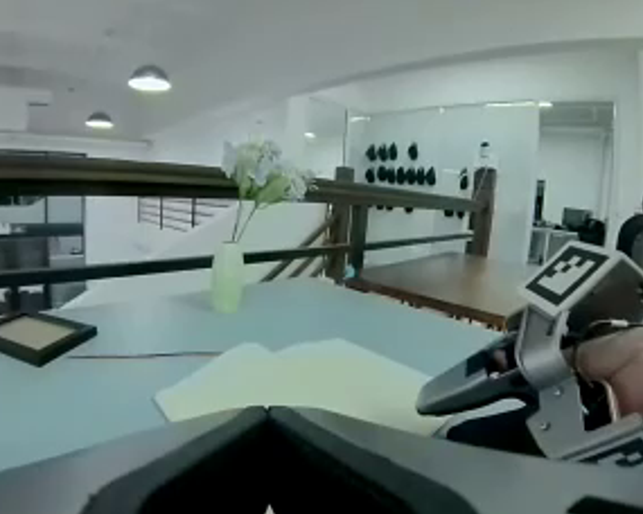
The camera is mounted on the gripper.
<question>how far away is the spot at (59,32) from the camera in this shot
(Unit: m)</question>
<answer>2.96 metres</answer>
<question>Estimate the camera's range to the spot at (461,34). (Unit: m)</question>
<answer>2.21 metres</answer>
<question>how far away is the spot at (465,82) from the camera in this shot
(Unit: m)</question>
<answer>3.52 metres</answer>
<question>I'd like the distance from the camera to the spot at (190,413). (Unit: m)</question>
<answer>0.29 metres</answer>
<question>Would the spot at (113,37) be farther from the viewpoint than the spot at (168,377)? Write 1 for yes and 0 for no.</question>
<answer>1</answer>
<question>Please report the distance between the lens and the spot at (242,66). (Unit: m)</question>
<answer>3.60 metres</answer>
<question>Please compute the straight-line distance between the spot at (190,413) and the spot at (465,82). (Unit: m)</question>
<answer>4.24 metres</answer>
